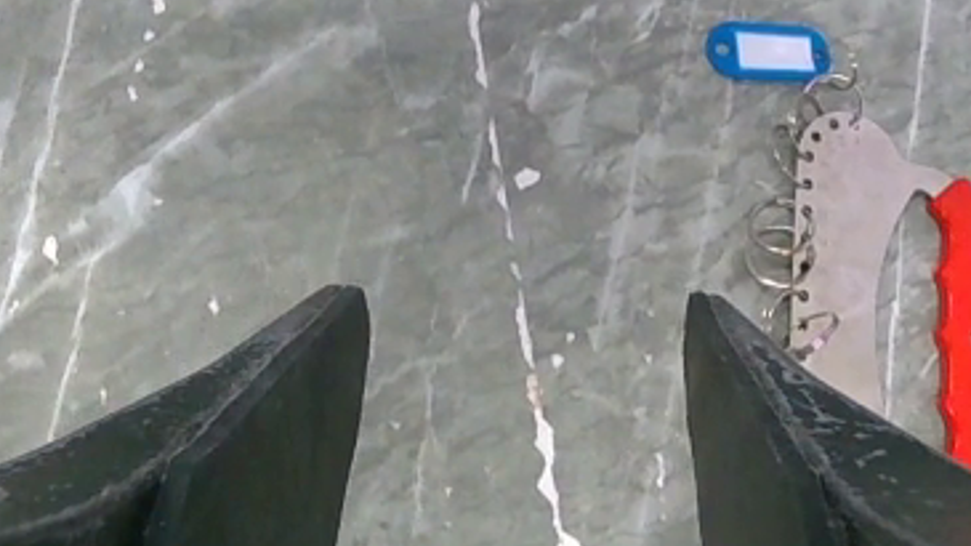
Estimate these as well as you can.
**Question:** If the red fob swapped spots with whatever lies at the centre of the frame, would the red fob head right or left?
**Answer:** left

**Question:** Someone directly in front of the camera, looking back at it, wants to face the red fob. Should they turn left or right?
**Answer:** left

**Question:** If the photo is trimmed a little at a time from the bottom, which of the blue-tagged key near 764,49 or the red fob gets cut off first?
**Answer:** the red fob

